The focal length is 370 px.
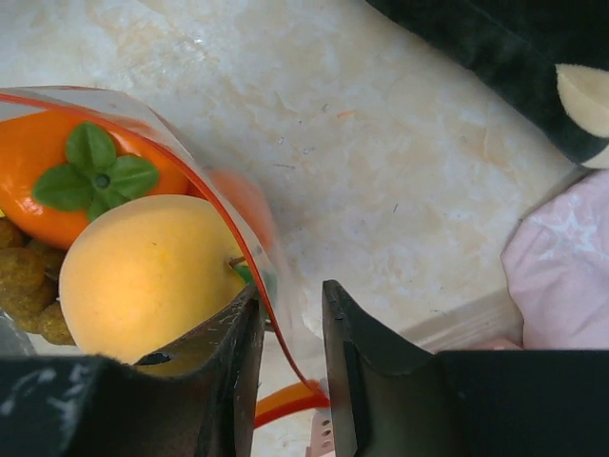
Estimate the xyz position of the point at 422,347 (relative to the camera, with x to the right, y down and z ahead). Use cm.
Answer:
(10.9, 10.6, 34.2)

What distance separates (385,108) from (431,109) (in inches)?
1.54

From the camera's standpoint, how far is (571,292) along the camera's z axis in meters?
0.293

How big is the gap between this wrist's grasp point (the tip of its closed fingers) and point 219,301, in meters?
0.030

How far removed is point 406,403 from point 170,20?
35.8 cm

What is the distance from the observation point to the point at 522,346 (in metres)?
0.333

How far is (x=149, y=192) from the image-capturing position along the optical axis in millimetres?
171

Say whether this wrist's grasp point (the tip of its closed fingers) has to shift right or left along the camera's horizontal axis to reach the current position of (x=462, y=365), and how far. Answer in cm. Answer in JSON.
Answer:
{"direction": "right", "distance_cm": 1.8}

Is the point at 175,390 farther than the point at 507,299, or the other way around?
the point at 507,299

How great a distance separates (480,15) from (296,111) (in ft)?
0.494

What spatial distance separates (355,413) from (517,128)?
1.083 feet

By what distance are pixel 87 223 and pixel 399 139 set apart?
0.249m

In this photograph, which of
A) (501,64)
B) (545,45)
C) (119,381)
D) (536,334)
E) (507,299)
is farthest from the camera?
(507,299)

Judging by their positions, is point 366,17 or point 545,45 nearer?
point 545,45

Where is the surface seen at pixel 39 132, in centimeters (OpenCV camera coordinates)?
(-11.1, -4.1, 15.5)

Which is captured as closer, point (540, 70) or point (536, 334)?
point (540, 70)

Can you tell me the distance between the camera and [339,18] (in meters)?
0.311

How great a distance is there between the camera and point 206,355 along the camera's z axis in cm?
7.2

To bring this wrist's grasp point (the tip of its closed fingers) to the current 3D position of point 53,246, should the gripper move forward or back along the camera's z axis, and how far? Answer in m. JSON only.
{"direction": "forward", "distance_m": 0.022}

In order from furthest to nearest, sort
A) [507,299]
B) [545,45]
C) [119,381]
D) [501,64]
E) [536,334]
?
[507,299] > [536,334] > [501,64] > [545,45] > [119,381]

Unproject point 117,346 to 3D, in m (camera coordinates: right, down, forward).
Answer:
(-0.065, 0.040, 0.128)

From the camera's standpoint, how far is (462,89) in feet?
1.036

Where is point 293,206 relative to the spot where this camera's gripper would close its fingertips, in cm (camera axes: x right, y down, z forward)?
(-0.6, -4.3, 18.1)

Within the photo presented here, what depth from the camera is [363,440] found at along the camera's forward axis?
67mm

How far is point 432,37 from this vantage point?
0.267 m

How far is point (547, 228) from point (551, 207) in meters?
0.019

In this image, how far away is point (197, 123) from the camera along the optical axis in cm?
32.4
